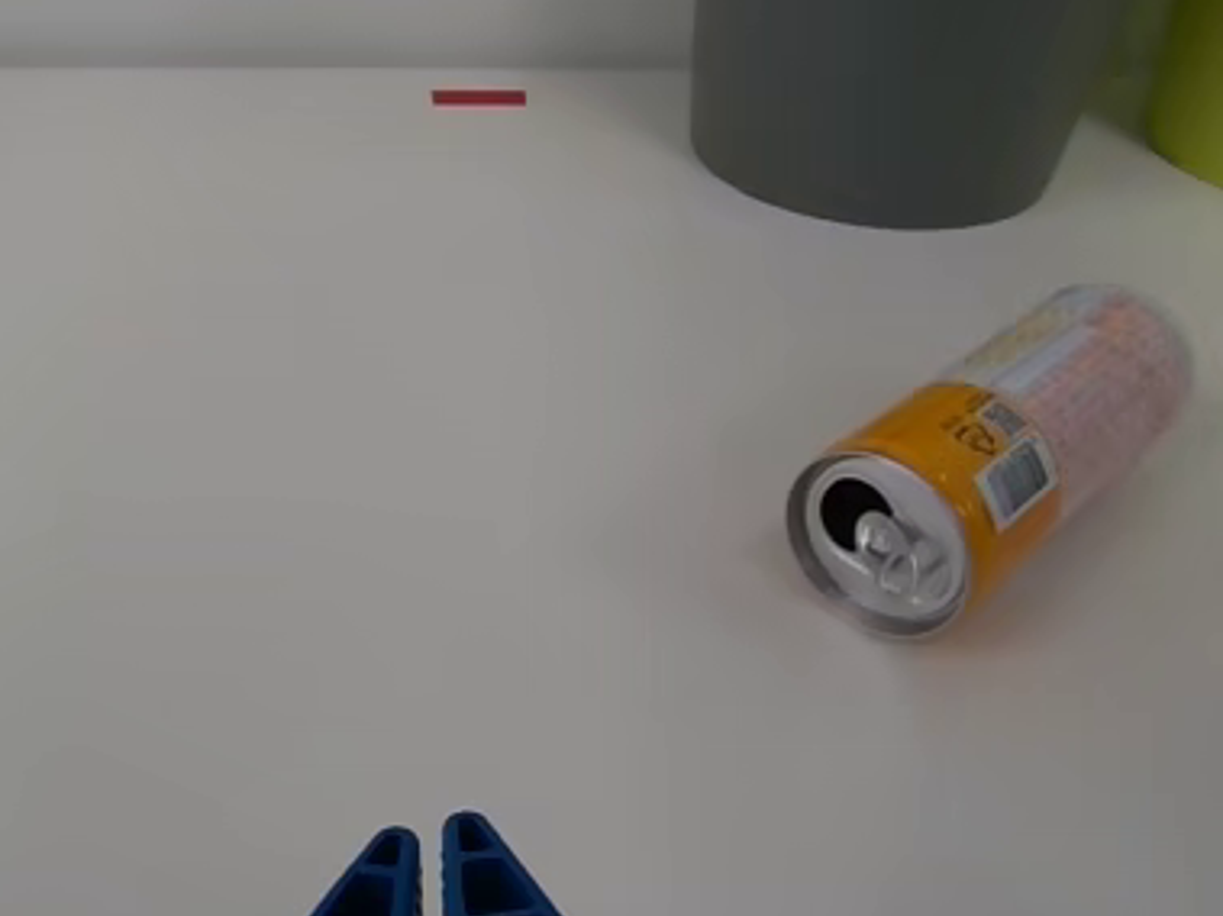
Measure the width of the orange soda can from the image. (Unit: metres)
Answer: 0.047 meters
